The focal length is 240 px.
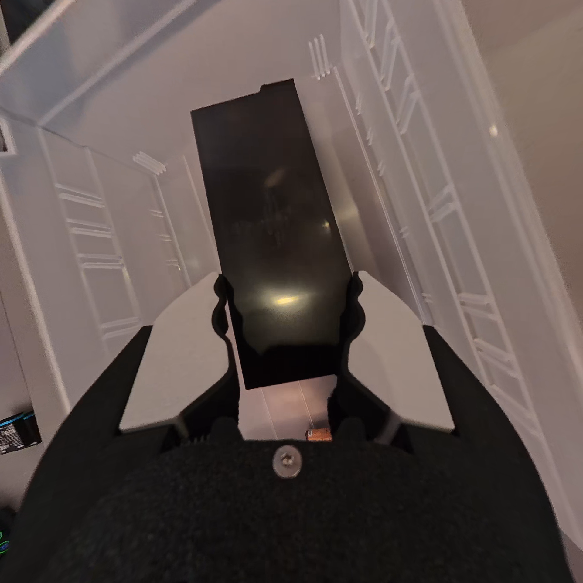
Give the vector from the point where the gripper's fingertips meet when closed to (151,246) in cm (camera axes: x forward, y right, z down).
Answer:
(6.0, -11.5, -2.8)

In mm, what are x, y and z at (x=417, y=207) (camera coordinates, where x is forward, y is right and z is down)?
(130, 67, -45)

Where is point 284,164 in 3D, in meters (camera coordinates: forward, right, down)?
(0.135, -0.004, -0.070)

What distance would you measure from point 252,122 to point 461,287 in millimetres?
140

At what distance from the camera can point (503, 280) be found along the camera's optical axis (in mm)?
84

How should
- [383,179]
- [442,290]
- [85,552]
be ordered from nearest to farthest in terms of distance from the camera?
[85,552]
[442,290]
[383,179]

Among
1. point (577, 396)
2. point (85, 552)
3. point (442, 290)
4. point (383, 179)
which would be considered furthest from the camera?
point (383, 179)

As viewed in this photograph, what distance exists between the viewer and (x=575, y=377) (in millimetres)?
69

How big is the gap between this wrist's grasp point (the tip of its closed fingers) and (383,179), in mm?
99

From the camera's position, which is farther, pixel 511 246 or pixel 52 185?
pixel 52 185

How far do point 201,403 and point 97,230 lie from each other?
0.167 m

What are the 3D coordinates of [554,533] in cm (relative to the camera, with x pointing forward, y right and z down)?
(4.3, 4.7, 4.3)

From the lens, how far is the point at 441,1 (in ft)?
0.235

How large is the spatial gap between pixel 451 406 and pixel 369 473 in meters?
0.031

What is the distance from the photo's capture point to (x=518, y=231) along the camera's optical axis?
0.071 m

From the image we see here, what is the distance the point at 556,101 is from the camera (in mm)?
144

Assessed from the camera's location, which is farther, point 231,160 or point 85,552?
point 231,160

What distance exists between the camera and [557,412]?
3.13 inches

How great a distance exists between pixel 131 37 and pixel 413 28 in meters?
0.139

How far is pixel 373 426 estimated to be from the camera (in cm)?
6.7

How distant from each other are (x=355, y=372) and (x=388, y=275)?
12.1 centimetres

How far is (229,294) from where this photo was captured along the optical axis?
133 millimetres

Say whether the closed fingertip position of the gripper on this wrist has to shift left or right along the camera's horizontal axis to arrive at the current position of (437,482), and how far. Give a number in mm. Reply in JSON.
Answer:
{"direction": "right", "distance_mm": 29}

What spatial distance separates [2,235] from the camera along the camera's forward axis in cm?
29.4

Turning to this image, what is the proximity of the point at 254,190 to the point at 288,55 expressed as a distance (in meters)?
0.104

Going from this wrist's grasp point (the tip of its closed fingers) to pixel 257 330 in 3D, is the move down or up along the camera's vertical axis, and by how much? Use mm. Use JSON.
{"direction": "down", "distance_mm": 30}
